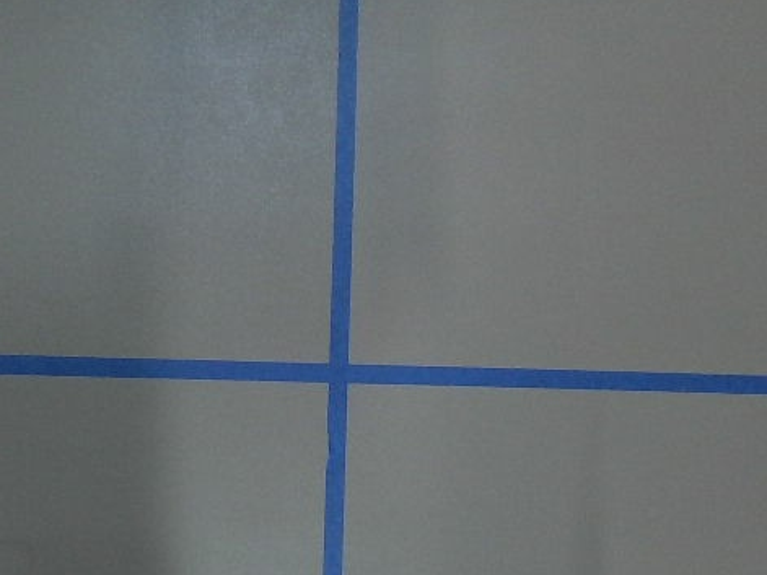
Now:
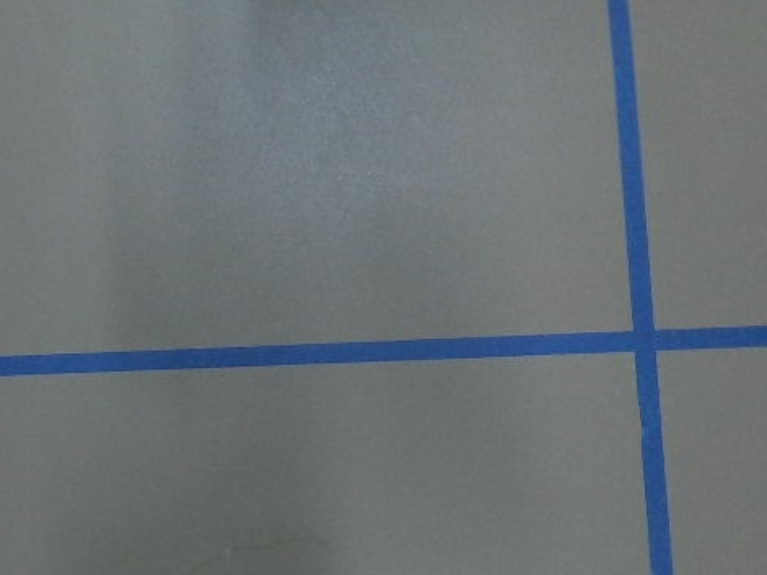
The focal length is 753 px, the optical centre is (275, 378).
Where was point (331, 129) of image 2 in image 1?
[63, 144]
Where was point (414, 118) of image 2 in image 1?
[145, 141]
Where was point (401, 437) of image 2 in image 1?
[108, 450]
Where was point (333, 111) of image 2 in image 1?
[66, 126]
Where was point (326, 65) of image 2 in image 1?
[63, 79]
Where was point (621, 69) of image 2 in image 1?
[343, 112]
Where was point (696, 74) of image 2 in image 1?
[411, 124]
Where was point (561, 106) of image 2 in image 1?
[284, 143]
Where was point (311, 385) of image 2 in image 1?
[26, 395]
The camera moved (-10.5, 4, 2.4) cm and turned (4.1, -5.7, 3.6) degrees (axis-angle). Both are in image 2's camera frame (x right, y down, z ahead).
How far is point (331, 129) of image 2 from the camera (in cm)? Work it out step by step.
Match in image 1: (63, 144)
Lens distortion: small
Without the rotation = (63, 144) rotated by (-4.1, 5.7, -3.6) degrees = (133, 217)
Parallax in x = 133 - 331 = -198 px
Pixels from centre = 133 - 275 = -142 px
Depth = (focal length × move right - pixels from centre × move ahead) / parallax = (753 × (-10.5) - (-142) × 2.4) / (-198) = (-7906.5 - (-340.8)) / (-198) = -7565.7 / (-198) = 38.2 cm
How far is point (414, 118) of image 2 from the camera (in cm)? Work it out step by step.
Match in image 1: (145, 141)
Lens distortion: small
Without the rotation = (145, 141) rotated by (-4.1, 5.7, -3.6) degrees = (210, 208)
Parallax in x = 210 - 414 = -204 px
Pixels from centre = 210 - 275 = -65 px
Depth = (focal length × move right - pixels from centre × move ahead) / parallax = (753 × (-10.5) - (-65) × 2.4) / (-204) = (-7906.5 - (-156)) / (-204) = -7750.5 / (-204) = 38.0 cm
